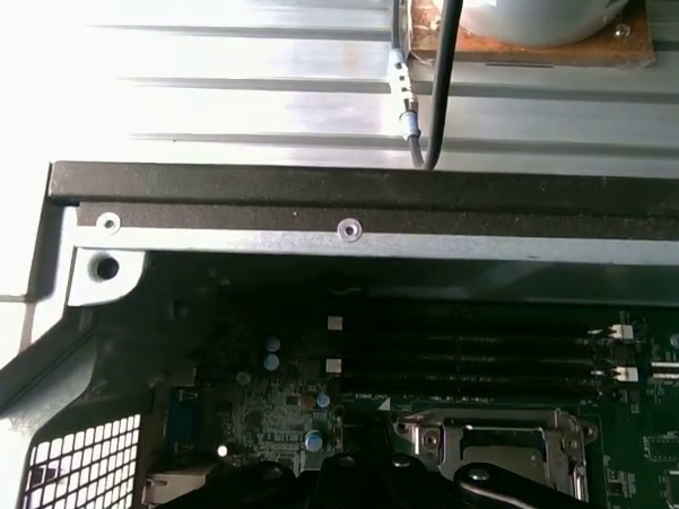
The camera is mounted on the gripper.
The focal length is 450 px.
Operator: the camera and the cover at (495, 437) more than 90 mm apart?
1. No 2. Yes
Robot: 2
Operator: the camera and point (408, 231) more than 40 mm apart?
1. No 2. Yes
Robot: 2
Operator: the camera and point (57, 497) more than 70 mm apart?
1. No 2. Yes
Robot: 2
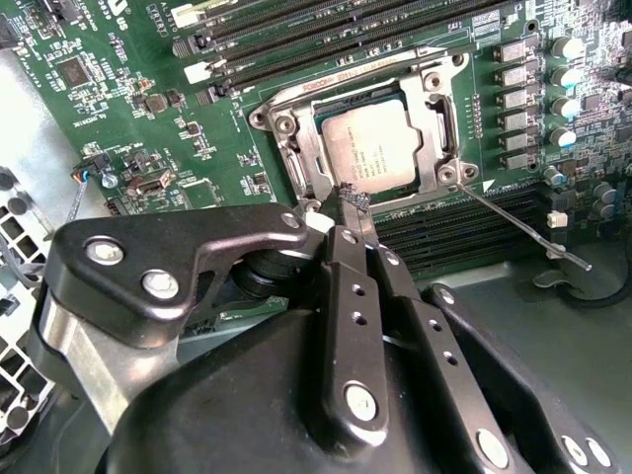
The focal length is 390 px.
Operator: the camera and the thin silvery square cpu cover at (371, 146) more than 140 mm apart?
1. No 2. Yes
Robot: 2
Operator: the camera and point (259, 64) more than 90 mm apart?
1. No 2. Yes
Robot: 2
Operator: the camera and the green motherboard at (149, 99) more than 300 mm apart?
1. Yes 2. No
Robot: 2
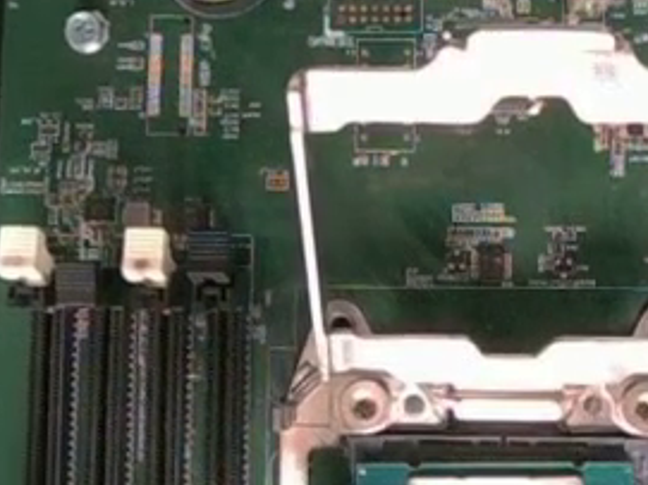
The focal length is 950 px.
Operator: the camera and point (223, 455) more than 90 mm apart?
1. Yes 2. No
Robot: 1
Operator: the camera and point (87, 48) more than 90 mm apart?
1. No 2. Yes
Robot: 2
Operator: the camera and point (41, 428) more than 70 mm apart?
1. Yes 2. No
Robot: 1
